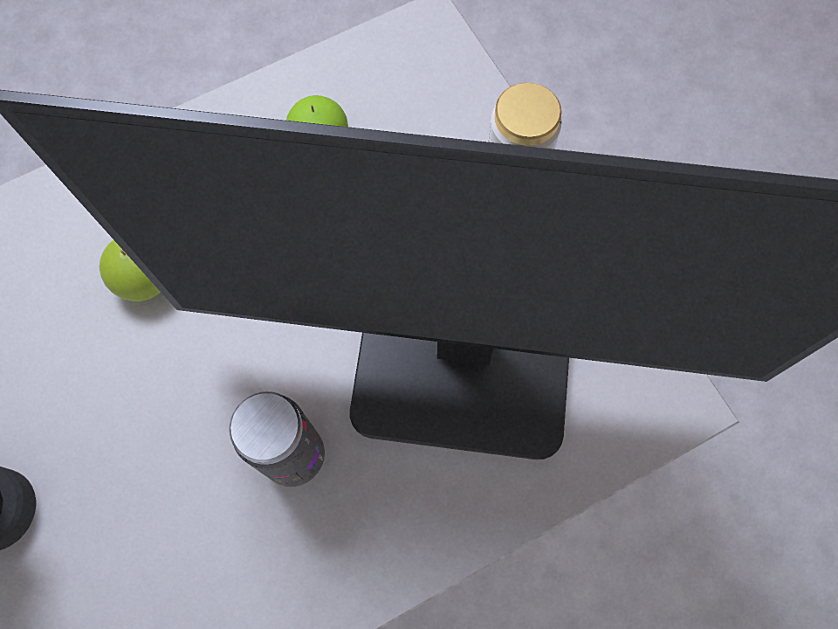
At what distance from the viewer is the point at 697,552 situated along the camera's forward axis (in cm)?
146.7

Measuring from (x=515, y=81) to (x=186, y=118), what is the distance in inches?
58.54

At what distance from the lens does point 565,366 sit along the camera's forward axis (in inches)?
32.55

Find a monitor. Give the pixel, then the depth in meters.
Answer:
(455, 256), 0.548 meters

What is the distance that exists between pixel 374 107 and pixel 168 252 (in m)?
0.410

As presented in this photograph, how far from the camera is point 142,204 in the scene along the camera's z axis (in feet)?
1.757

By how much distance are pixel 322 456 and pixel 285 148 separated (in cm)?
42.2

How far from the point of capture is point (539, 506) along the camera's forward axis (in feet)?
2.592

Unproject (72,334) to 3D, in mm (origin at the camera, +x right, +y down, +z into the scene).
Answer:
(-374, 21, 856)

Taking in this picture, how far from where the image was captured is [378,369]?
32.60 inches

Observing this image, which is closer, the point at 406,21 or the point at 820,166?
the point at 406,21

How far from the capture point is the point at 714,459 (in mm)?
1523

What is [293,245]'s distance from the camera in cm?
56.9

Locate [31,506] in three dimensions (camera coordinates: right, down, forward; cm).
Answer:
(-38.3, 18.9, 78.4)

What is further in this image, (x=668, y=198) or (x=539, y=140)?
(x=539, y=140)

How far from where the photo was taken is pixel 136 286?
0.817 m

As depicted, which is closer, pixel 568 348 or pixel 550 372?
pixel 568 348

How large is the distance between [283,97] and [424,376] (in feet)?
1.268
